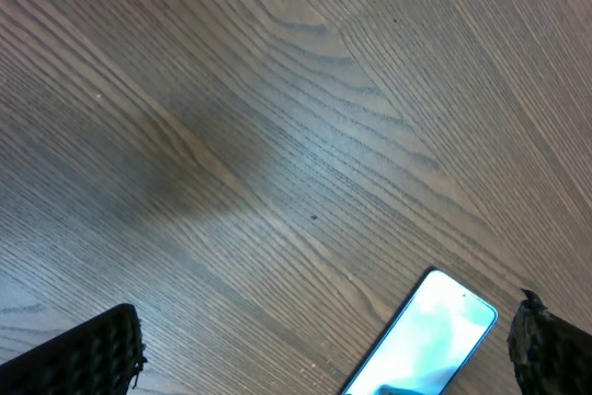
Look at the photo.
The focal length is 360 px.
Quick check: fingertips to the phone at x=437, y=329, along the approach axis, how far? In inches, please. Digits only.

7.2

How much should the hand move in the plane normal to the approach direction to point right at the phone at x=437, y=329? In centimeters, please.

11.9 to the right, then 19.3 down

